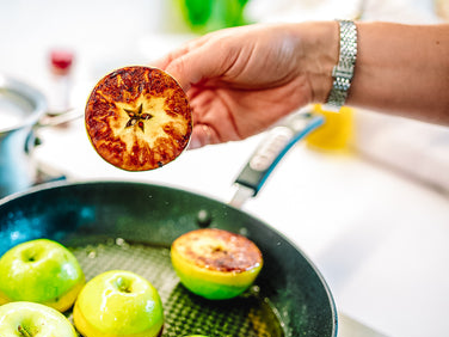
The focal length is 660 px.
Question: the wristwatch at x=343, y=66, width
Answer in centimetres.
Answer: Maybe 1.5 centimetres.

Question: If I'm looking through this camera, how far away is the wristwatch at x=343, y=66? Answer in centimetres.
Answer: 52.3 centimetres, roughly.

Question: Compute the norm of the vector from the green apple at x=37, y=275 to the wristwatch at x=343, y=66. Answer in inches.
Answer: Roughly 11.3 inches in a straight line.

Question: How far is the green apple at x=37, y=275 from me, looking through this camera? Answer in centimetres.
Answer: 45.9 centimetres or so.

